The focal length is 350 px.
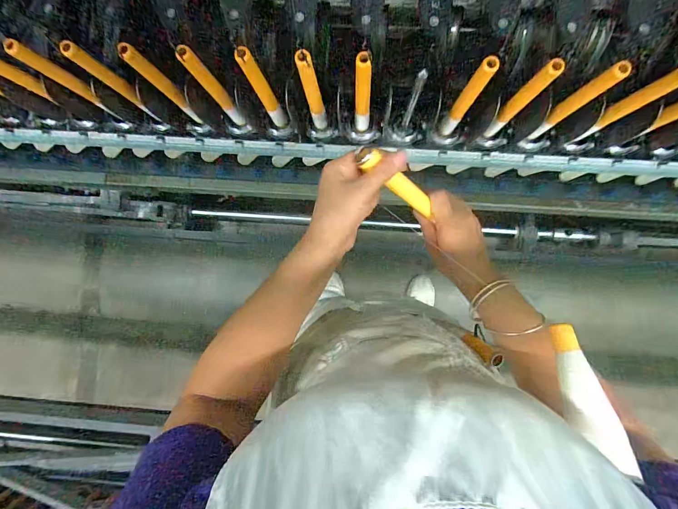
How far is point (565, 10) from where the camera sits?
1.230 feet

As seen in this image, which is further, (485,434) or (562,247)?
(562,247)

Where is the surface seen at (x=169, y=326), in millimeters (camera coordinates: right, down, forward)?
(-724, 305, 1472)

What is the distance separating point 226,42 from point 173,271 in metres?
1.158

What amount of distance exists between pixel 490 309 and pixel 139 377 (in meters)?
1.605

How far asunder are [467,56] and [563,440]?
0.409 metres

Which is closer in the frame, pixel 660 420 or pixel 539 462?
pixel 539 462

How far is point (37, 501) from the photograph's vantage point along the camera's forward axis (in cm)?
113.9

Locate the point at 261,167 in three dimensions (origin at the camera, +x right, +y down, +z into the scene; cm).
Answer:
(-16.4, -18.3, 72.8)

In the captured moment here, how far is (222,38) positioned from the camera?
408 millimetres

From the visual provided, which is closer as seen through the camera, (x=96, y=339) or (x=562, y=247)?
(x=562, y=247)

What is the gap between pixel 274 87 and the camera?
18.56 inches

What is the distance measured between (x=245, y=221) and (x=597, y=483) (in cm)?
126.8

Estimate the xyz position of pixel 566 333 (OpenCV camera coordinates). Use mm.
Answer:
(187, 65, 284)

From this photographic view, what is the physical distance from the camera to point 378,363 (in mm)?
291

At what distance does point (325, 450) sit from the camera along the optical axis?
20.5cm

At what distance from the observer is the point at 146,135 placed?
59.6cm

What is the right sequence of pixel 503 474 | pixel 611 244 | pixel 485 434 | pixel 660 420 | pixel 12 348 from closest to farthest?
pixel 503 474
pixel 485 434
pixel 611 244
pixel 12 348
pixel 660 420

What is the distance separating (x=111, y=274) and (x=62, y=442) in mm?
680

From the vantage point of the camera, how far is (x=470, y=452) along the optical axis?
0.200 m

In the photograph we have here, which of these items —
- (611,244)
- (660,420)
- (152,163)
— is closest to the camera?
(152,163)

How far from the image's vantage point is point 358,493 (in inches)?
7.21

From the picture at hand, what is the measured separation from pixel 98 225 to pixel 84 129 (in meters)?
0.689
